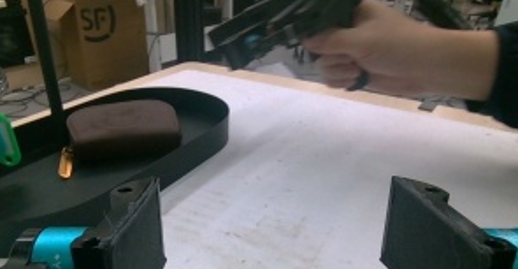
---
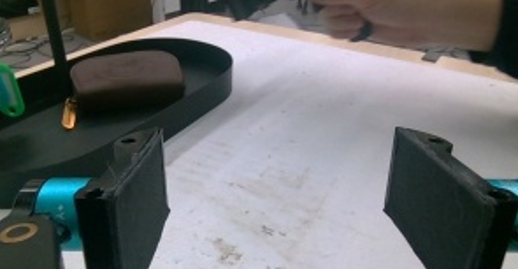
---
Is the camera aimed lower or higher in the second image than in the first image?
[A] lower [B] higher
A
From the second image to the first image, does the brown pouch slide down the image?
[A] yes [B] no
A
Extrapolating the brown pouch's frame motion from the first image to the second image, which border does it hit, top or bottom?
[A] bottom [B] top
B
